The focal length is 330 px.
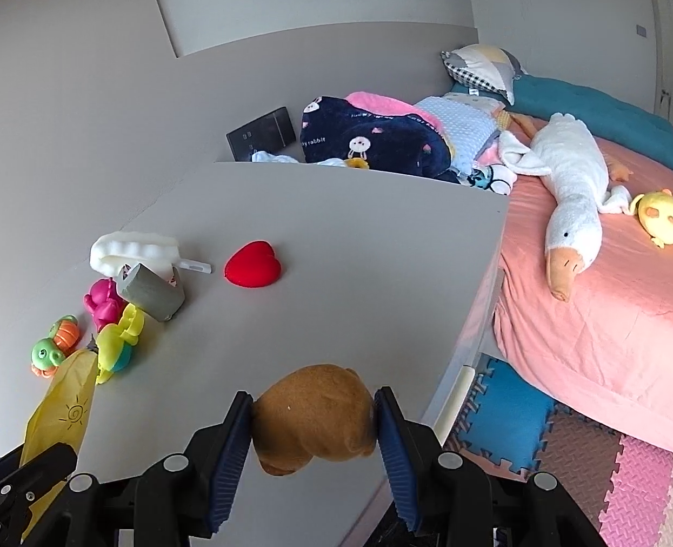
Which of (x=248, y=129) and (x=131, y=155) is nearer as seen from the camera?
(x=131, y=155)

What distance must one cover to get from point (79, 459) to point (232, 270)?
0.204 meters

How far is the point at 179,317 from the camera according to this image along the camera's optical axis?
26.4cm

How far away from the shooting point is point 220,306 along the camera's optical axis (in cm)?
26.5

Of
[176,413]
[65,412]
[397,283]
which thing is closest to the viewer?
[65,412]

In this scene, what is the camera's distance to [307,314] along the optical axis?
242mm

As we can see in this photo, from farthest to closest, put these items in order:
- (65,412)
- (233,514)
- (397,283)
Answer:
1. (397,283)
2. (233,514)
3. (65,412)

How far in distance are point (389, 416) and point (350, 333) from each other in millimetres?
128

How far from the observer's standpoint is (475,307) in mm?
233

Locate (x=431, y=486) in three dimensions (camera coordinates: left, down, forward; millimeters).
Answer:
(-24, 51, 67)

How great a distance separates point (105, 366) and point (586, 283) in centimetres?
82.4

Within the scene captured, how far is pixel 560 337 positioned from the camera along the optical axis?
658mm

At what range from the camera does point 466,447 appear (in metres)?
0.794

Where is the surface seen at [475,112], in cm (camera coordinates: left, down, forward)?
(-45.8, -53.9, 93.3)

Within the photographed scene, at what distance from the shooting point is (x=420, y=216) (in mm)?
314

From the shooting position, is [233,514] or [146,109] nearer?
[233,514]

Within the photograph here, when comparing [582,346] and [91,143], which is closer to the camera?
[91,143]

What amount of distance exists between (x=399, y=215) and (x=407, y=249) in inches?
2.15

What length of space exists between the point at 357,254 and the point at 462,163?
0.595 meters

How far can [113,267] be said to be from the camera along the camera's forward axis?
23.3cm

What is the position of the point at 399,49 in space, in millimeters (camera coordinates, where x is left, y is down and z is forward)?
(-243, -838, 1015)

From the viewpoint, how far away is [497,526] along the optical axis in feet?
0.189

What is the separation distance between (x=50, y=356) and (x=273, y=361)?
0.237m
